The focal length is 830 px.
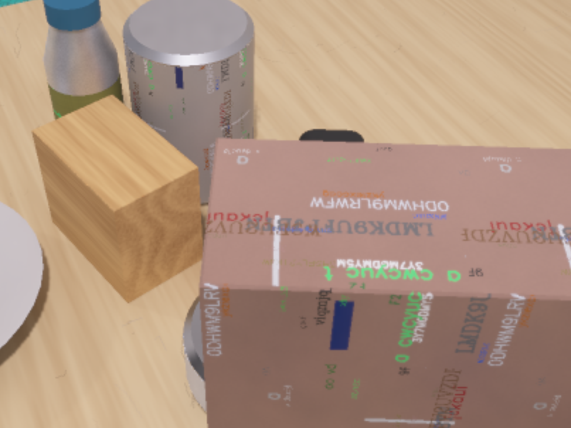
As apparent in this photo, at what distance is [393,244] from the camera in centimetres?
22.4

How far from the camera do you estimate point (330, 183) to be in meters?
0.241

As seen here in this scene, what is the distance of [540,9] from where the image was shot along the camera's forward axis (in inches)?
27.34

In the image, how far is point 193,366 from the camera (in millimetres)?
392

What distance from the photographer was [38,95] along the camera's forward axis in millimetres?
590

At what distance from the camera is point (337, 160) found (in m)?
0.248

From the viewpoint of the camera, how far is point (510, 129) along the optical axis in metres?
0.578

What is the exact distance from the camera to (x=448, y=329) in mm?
222

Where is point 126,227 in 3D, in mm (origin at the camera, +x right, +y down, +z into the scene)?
(-81, 7, 421)

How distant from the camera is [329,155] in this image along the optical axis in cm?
24.9
